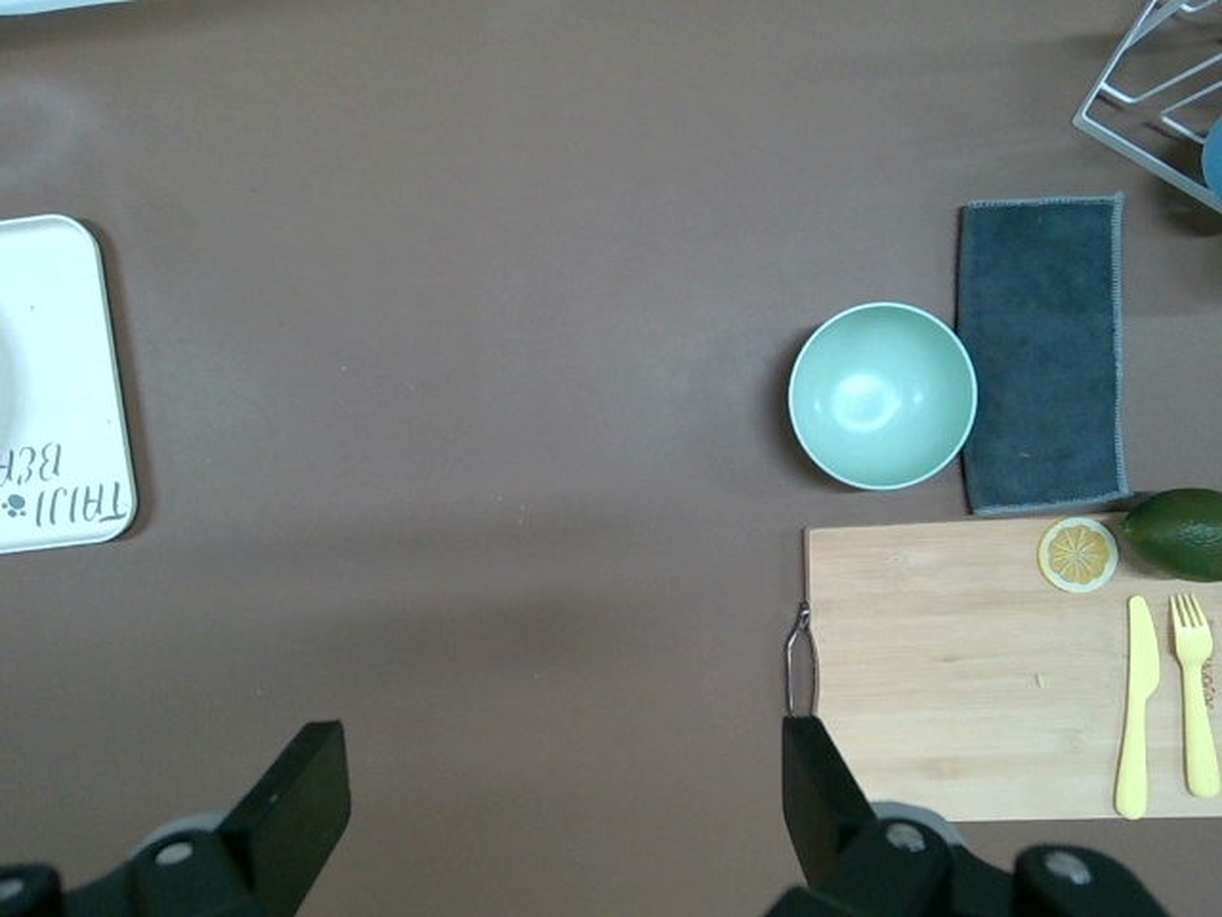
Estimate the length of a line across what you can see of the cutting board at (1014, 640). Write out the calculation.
True size: about 23.3 cm
Opposite edges: (1012, 518), (1018, 818)
Apparent size = sqrt((1018 - 1012)^2 + (818 - 518)^2) = 300 px
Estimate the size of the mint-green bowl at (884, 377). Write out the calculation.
True size: about 13.1 cm
Opposite edges: (789, 395), (976, 395)
Apparent size = 976 - 789 = 187 px
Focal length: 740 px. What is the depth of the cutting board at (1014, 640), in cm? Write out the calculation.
Depth = focal length * true size / apparent size = 740 * 23.3 / 300 = 57.5 cm
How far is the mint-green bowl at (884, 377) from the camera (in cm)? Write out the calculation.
Depth = focal length * true size / apparent size = 740 * 13.1 / 187 = 51.8 cm
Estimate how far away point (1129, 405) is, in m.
0.567
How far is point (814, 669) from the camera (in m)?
0.578
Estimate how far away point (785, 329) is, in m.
0.575
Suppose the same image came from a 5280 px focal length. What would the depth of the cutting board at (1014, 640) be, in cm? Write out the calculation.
Depth = focal length * true size / apparent size = 5280 * 23.3 / 300 = 410.1 cm
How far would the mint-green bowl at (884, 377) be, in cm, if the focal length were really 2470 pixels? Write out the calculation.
Depth = focal length * true size / apparent size = 2470 * 13.1 / 187 = 173.0 cm
